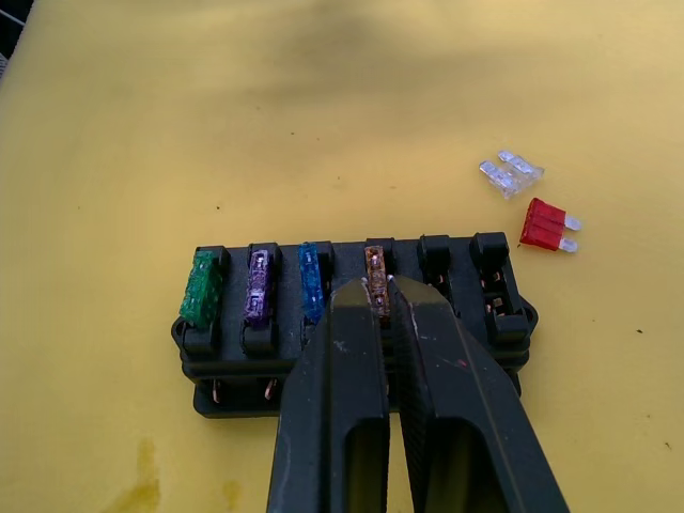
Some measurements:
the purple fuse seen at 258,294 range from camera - 4.4 inches
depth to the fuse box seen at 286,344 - 4.5 inches
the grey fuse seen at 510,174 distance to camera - 6.6 inches
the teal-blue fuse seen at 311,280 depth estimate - 4.6 inches
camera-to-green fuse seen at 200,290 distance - 4.5 inches
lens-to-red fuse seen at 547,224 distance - 6.0 inches
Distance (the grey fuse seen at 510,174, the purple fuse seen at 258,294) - 4.5 inches
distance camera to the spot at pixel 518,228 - 6.2 inches
